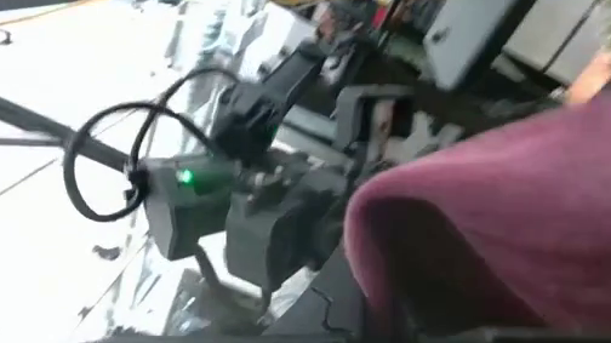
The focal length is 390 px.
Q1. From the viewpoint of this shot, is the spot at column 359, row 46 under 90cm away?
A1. yep

